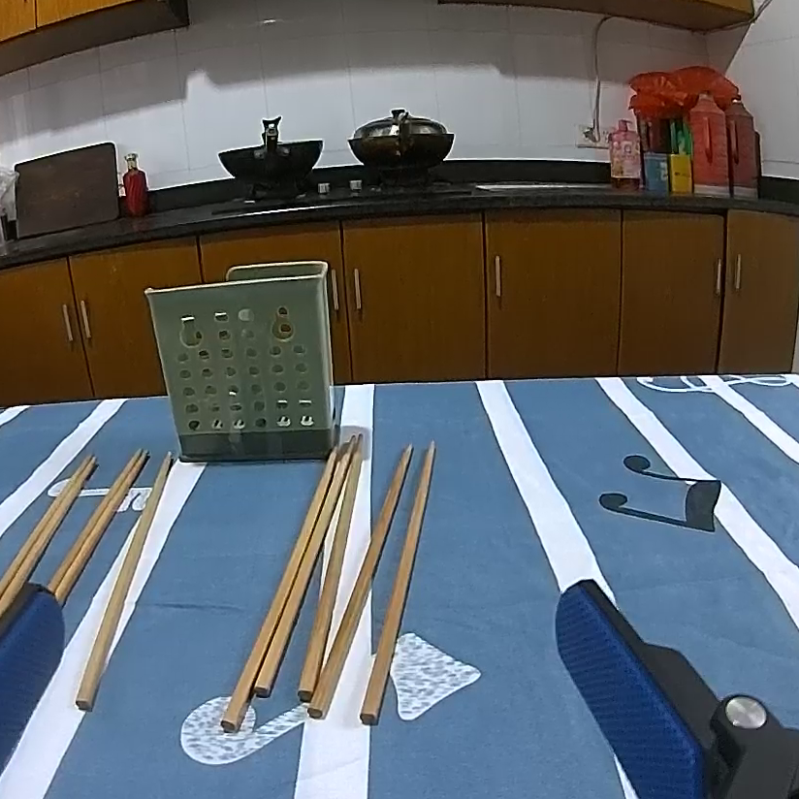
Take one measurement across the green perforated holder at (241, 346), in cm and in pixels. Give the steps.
Actual span ≈ 13.0 cm
Edge pixels: (162, 366), (331, 358)
Apparent span = √((331 − 162)² + (366 − 358)²) = 169 px
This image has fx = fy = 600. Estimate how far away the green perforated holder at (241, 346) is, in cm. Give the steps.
Distance = focal length × actual span ÷ apparent span = 600 × 13.0 ÷ 169 = 46.2 cm
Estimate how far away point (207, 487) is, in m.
0.44
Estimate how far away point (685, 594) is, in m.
0.27
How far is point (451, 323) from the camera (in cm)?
157.7
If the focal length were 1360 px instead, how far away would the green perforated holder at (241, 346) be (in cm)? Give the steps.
Distance = focal length × actual span ÷ apparent span = 1360 × 13.0 ÷ 169 = 104.6 cm
